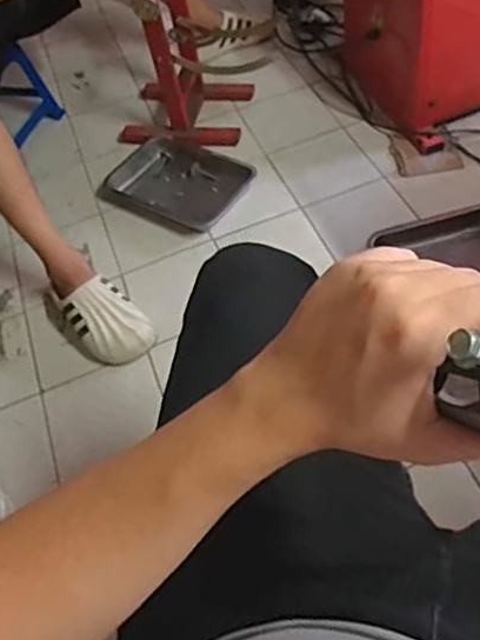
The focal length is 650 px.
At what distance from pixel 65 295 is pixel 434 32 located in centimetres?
104.7

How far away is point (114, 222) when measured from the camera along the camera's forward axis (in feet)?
4.577

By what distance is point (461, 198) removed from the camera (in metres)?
1.277

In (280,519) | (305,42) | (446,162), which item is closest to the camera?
(280,519)

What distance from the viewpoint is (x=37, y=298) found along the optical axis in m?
1.299

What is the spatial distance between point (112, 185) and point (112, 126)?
0.244 metres

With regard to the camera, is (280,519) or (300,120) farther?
(300,120)

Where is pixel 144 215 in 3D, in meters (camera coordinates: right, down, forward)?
(-0.204, -0.225, 1.398)

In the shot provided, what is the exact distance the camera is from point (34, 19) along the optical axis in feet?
4.590

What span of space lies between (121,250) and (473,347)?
46.25 inches

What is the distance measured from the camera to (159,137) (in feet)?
4.780

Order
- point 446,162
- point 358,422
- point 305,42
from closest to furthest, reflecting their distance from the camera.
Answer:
point 358,422
point 446,162
point 305,42

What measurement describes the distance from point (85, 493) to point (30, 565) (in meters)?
0.039

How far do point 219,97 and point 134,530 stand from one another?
1.378 m

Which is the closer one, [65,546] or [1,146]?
[65,546]

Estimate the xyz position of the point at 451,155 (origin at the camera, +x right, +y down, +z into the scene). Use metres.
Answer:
(0.454, -0.352, 1.352)

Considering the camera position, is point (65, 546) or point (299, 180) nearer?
point (65, 546)

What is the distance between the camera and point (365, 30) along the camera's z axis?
4.476ft

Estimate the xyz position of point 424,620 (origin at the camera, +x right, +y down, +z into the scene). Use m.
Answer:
(0.105, 0.169, 0.380)

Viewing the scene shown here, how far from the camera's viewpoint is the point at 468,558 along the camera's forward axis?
42.7 centimetres

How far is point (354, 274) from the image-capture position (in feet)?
0.951

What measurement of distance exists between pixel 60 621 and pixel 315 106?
1.356 m

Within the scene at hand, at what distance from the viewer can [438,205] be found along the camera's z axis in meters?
1.269
